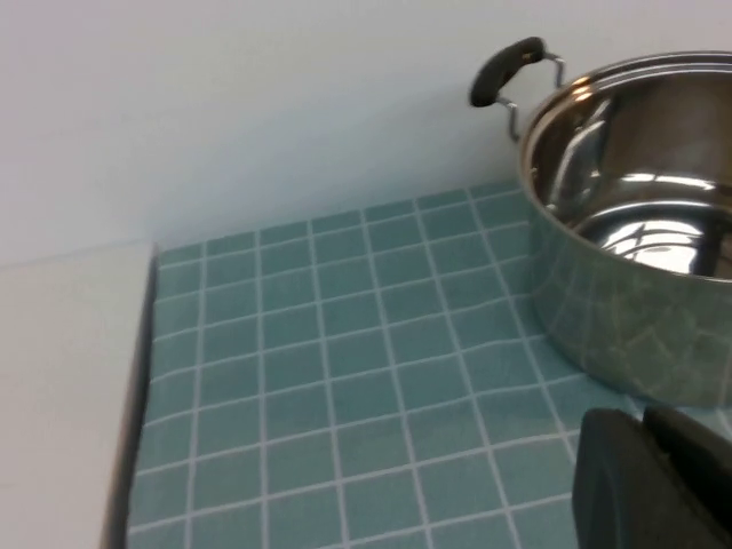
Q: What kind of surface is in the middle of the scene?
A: A green surface with a grid of white lines.
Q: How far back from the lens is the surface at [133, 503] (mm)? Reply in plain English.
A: Around 465 millimeters.
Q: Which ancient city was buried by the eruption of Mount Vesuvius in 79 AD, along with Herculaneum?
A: Pompeii.
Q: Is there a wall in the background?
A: Yes, a pale one.
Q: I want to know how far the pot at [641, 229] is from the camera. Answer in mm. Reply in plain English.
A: The camera is 558 millimeters from the pot at [641, 229].
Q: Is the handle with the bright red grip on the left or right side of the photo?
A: The right side, but its grip is black.
